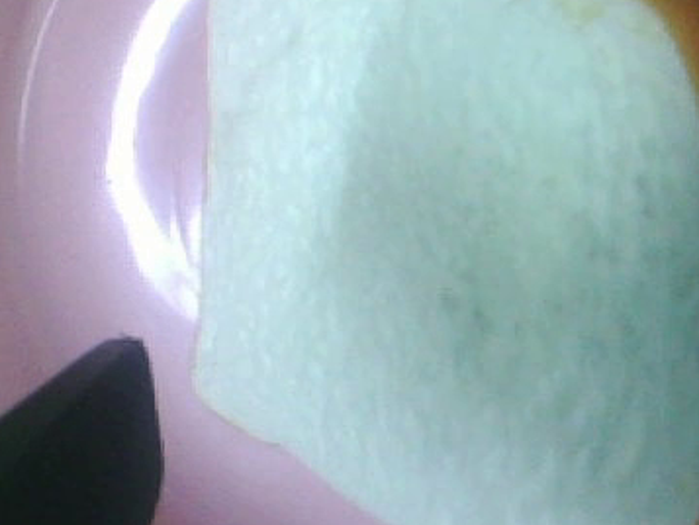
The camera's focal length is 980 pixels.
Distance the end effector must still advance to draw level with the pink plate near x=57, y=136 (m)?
0.102
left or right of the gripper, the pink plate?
left
